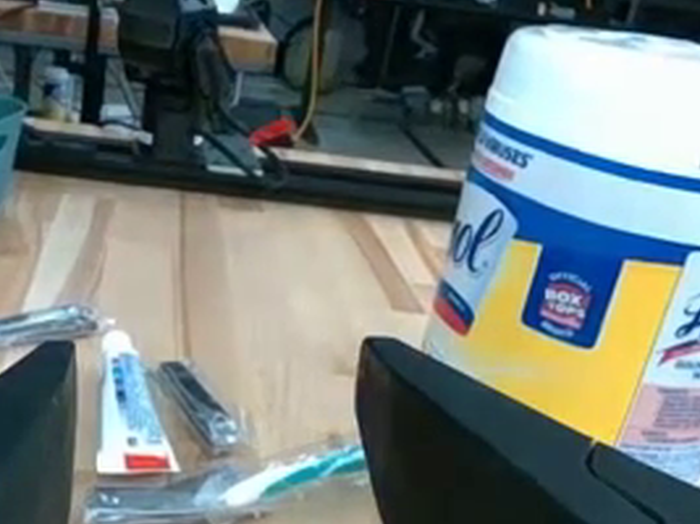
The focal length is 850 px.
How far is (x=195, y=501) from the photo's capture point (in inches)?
13.77

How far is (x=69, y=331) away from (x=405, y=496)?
0.40 meters

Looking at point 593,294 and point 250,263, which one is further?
point 250,263

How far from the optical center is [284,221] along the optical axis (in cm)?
71.5

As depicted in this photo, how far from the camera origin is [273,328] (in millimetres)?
527

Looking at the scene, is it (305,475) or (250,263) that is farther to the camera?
(250,263)

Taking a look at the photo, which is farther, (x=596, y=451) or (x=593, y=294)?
(x=593, y=294)

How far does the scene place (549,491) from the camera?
0.235ft

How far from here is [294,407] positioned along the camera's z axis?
1.467ft

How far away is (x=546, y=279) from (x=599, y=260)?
0.65 inches

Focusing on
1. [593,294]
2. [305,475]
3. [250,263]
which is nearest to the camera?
[593,294]

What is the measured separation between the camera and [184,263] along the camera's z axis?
0.59 m

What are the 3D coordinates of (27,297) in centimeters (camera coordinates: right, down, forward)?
(-19.5, 2.2, 49.2)

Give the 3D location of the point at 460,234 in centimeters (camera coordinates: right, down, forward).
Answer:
(3.7, -1.0, 31.7)

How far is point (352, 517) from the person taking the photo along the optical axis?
0.38m

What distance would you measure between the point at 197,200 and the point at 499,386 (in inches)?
18.44

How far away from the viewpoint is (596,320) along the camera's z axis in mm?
283

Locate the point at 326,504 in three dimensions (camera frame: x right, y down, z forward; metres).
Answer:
(-0.011, 0.106, 0.380)

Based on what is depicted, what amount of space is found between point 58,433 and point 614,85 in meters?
0.22

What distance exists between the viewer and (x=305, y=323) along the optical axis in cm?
54.4

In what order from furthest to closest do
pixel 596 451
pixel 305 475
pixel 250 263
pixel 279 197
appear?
1. pixel 279 197
2. pixel 250 263
3. pixel 305 475
4. pixel 596 451

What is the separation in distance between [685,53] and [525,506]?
243 mm

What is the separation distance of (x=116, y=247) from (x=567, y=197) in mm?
394
